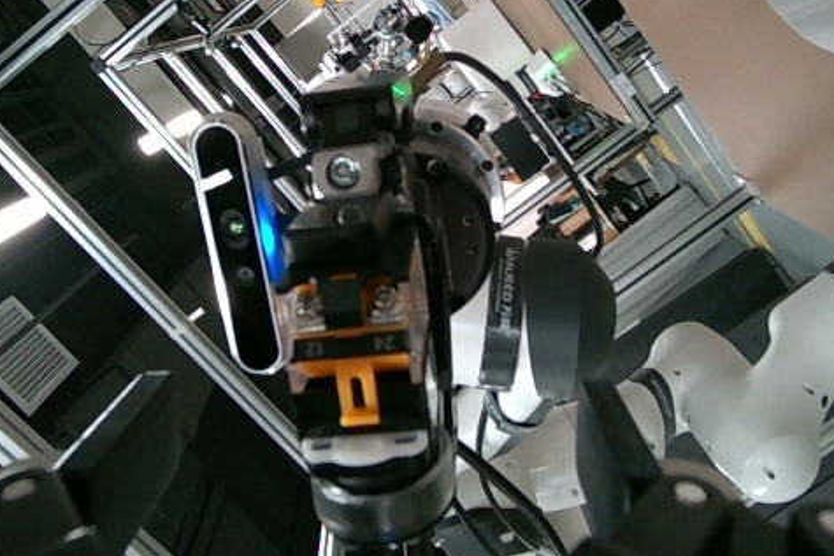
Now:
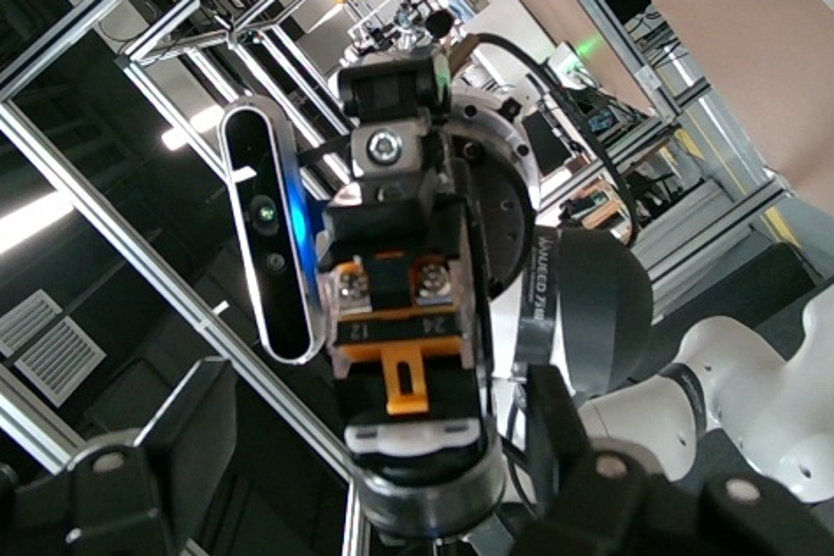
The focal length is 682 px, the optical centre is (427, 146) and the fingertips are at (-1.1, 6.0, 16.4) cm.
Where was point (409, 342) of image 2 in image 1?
[362, 359]
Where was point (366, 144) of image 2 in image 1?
[325, 168]
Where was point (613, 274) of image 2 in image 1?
[578, 284]
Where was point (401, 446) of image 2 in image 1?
[353, 457]
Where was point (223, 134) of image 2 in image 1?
[194, 148]
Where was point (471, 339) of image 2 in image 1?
[421, 354]
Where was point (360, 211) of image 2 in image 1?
[317, 234]
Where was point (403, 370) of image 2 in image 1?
[356, 385]
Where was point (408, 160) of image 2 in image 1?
[365, 183]
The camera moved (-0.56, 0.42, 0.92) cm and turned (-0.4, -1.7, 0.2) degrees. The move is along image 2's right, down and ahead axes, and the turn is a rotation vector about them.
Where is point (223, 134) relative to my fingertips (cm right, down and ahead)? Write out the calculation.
Same point in image 1: (194, 148)
Lens distortion: small
Without the rotation = (194, 148) rotated by (0.4, 1.7, -0.2) degrees = (216, 144)
Disparity in y = 144 − 134 = 10 px
Pixels from centre = 144 − 146 = -2 px
Depth = (focal length × move down − pixels from centre × move ahead) / disparity = (682 × 0.42 − (-2) × 0.92) / 10 = (286.44 − (-1.84)) / 10 = 288.28 / 10 = 28.8 cm
Right of the camera = (x − centre x) × depth / focal length = (223 − 427) × 28.8 / 682 = -8.6 cm
Down from the camera = (y − centre y) × depth / focal length = (134 − 146) × 28.8 / 682 = -0.5 cm
Offset = (right, down, depth) − fingertips = (-8.6, -0.5, 28.8) − (-1.1, 6.0, 16.4) = (-7.5, -6.5, 12.4) cm
Would the fingertips close on that exact spot? no
